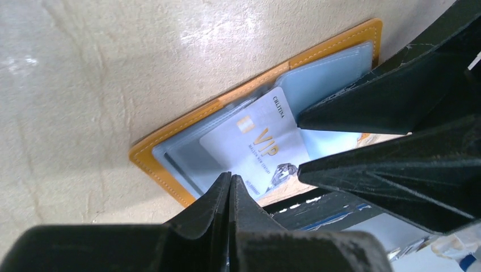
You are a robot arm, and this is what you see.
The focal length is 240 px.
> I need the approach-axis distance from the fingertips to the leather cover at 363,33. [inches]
2.2in
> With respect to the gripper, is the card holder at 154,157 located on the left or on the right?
left
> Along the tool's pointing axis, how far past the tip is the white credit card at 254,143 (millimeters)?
20mm
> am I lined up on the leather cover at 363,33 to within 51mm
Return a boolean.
false
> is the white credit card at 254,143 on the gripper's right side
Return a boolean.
true
